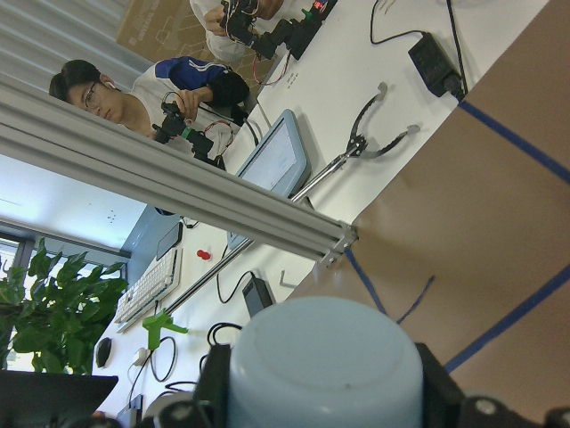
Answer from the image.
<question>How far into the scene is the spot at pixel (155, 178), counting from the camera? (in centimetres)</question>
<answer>Roughly 43.0 centimetres from the viewpoint.</answer>
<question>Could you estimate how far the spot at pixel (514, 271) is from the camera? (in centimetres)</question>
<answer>40.4 centimetres from the camera.</answer>
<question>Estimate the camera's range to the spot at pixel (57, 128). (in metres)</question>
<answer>0.374 metres from the camera.</answer>
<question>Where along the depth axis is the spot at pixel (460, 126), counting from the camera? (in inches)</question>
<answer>Close to 19.8 inches.</answer>
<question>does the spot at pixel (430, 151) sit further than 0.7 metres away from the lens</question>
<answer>no</answer>
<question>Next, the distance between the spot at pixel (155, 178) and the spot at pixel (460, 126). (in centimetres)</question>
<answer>About 36.3 centimetres.</answer>
